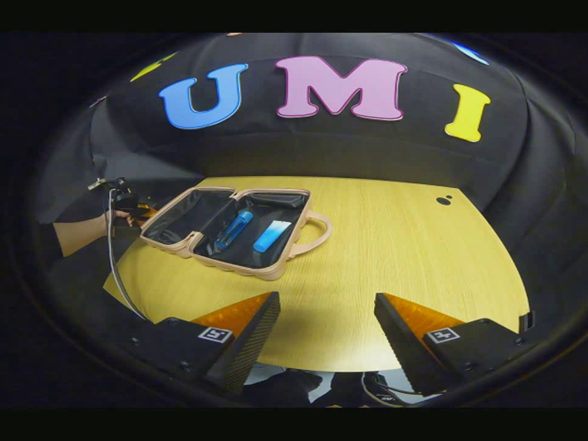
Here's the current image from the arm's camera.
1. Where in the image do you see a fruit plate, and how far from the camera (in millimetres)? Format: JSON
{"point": null, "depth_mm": null}
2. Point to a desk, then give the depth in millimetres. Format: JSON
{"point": [395, 256], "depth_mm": 359}
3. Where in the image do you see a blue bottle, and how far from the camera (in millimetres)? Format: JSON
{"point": [233, 229], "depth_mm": 477}
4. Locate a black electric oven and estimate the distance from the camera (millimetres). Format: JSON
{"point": null, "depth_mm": null}
